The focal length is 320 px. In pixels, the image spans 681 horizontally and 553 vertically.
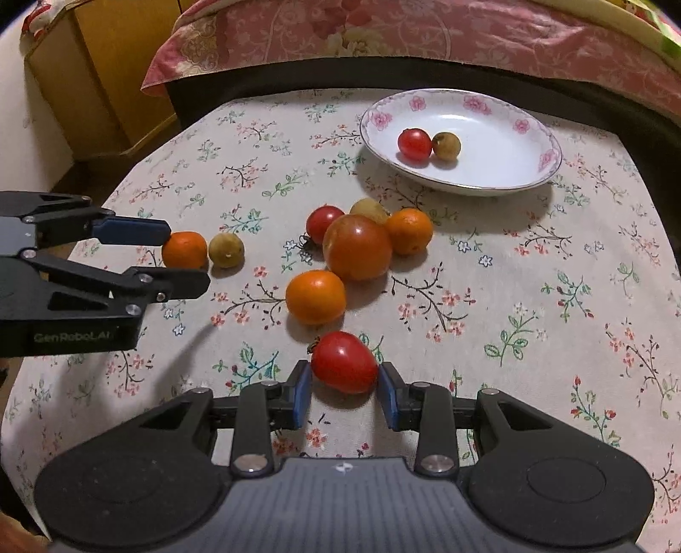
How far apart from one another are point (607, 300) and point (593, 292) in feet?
0.040

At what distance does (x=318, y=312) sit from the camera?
0.551 feet

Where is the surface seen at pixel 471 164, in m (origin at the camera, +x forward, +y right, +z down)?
(0.239, 0.108, -0.111)

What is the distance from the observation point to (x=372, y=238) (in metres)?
0.170

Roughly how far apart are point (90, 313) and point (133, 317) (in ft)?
0.062

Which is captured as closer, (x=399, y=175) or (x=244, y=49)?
(x=399, y=175)

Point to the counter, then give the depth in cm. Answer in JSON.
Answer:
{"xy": [553, 298], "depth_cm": 17.1}

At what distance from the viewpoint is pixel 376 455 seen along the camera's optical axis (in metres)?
0.143

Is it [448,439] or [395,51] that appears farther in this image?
[395,51]

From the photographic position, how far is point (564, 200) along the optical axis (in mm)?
214

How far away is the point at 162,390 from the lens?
0.562 feet

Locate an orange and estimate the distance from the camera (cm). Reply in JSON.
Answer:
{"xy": [315, 296], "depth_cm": 16.6}

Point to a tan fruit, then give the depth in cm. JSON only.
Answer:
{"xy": [445, 145], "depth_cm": 22.6}

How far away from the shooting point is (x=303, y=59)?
32.7 centimetres

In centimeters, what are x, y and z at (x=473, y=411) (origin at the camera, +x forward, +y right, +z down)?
(8.4, 3.8, 3.4)

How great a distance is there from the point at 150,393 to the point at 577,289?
289mm

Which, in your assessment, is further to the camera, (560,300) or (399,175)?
(399,175)

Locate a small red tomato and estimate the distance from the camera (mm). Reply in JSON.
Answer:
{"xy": [413, 145], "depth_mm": 233}

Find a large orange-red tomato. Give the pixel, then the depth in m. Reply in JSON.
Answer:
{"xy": [357, 246], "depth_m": 0.170}

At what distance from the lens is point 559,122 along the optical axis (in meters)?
0.274

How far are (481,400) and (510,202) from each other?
195 mm

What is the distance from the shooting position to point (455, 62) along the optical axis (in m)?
0.278
